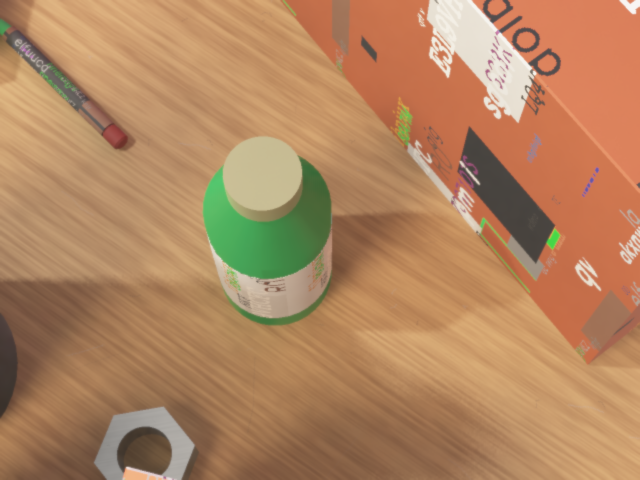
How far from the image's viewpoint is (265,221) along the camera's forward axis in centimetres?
50.7

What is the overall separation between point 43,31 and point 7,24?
0.018 meters

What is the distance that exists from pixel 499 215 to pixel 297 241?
10.7 centimetres

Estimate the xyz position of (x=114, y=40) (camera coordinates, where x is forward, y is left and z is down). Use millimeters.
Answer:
(662, 103, -100)

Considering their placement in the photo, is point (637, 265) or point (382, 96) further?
point (382, 96)

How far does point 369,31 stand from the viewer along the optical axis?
22.75 inches

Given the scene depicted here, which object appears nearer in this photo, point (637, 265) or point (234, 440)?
point (637, 265)

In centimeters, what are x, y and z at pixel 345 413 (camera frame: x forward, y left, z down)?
(60.3, -1.2, 7.9)

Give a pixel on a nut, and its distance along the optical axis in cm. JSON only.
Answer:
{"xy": [137, 428], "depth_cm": 58.2}

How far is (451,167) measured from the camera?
23.55 inches

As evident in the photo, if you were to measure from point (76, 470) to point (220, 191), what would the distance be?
0.160 metres

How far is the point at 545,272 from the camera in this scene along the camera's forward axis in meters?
0.577

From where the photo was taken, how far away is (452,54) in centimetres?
51.1

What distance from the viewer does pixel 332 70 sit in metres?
0.656

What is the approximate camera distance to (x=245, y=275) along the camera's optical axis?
542mm

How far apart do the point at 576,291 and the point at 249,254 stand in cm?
14.1

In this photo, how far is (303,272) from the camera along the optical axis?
0.548m

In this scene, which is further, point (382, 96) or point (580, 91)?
point (382, 96)

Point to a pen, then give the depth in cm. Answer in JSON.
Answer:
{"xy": [63, 86], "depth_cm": 64.5}
